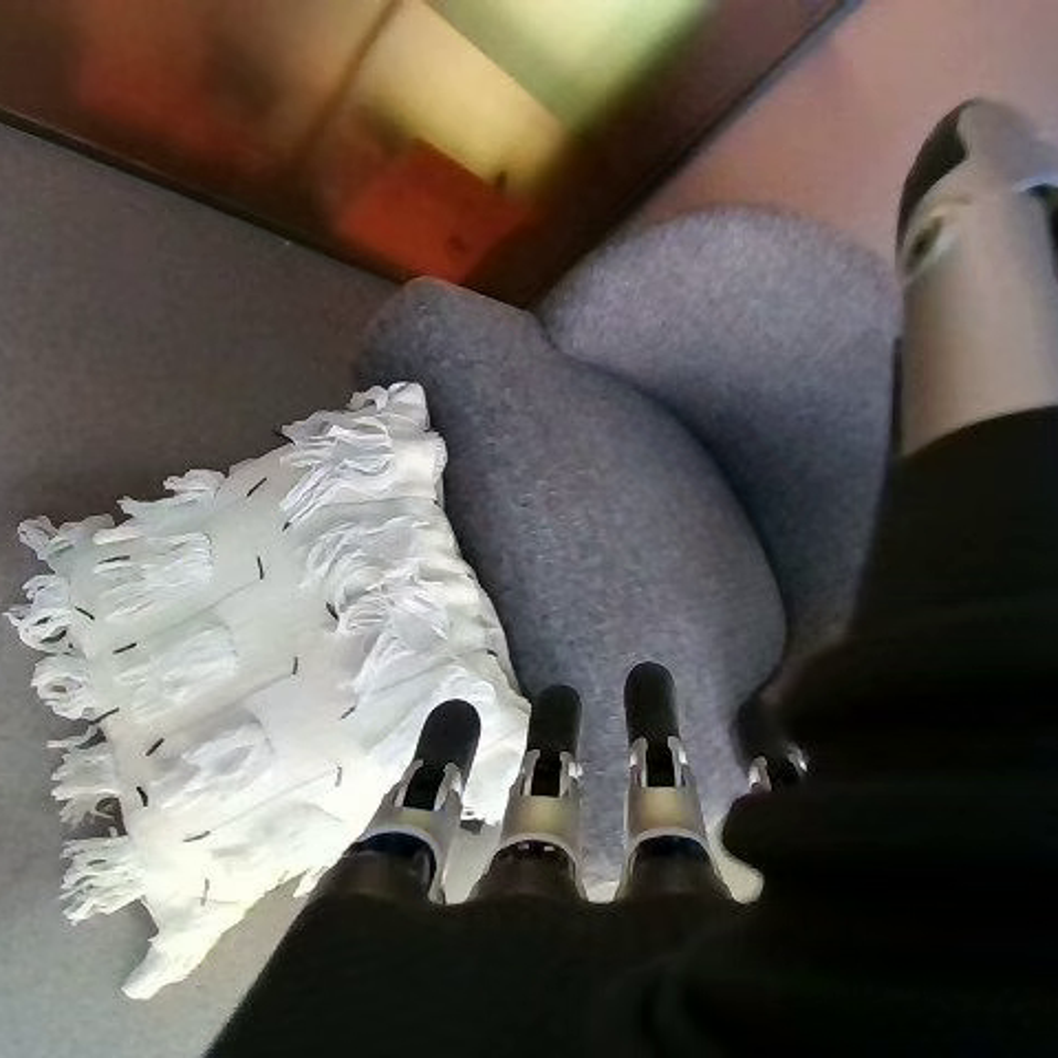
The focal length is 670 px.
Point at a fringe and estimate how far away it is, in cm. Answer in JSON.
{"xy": [104, 865], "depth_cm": 53.6}
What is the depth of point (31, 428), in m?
0.687
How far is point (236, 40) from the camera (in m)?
0.867
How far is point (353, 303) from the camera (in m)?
1.155
